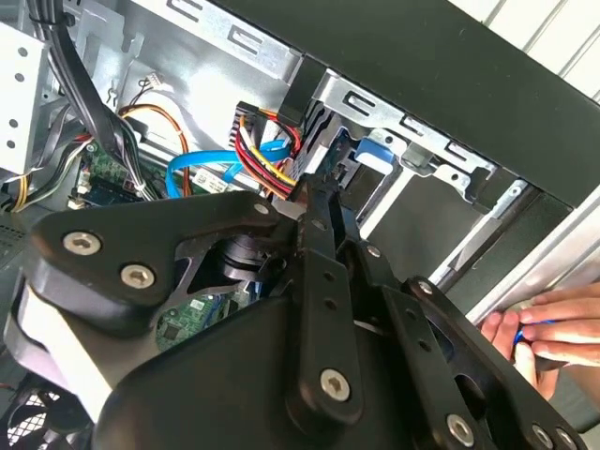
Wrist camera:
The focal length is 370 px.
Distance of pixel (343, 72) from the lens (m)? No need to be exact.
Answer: 0.13 metres
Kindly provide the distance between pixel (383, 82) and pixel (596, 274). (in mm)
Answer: 407 millimetres
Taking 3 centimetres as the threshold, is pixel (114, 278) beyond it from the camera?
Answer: yep
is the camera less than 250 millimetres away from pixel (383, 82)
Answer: yep
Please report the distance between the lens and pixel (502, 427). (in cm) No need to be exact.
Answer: 8 centimetres
